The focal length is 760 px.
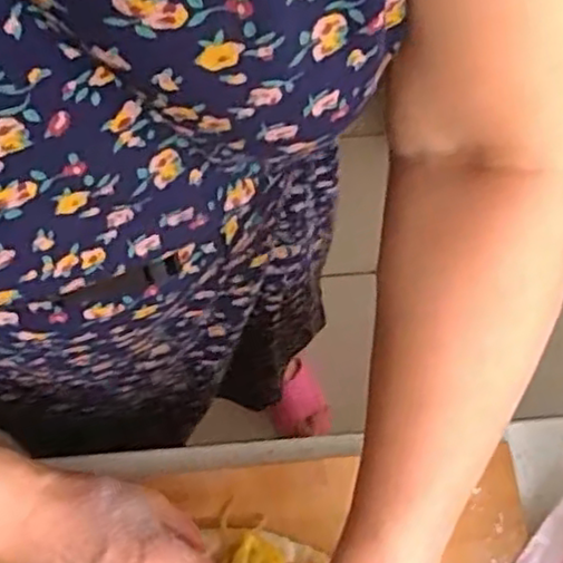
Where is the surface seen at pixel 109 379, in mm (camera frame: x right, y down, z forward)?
(-107, 62, 470)

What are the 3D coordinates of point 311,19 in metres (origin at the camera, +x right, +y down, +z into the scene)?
(0.009, -0.074, 0.224)

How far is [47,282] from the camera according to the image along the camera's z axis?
29.3cm

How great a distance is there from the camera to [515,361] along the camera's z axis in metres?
0.312

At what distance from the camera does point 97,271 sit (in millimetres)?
301

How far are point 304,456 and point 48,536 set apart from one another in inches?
7.76

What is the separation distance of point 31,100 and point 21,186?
34mm

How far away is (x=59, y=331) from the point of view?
1.175 feet

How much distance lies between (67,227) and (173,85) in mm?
80

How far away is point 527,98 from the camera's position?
0.258 meters

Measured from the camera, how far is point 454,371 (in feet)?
0.993

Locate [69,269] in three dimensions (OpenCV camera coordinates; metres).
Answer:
(-0.082, -0.004, 0.293)

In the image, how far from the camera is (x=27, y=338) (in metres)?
0.357

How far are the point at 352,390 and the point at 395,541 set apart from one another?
0.972m

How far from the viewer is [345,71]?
247 mm

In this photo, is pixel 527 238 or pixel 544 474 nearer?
pixel 527 238

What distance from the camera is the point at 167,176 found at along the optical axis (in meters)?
0.285

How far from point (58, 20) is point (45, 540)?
269mm

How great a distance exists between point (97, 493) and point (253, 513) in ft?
0.434
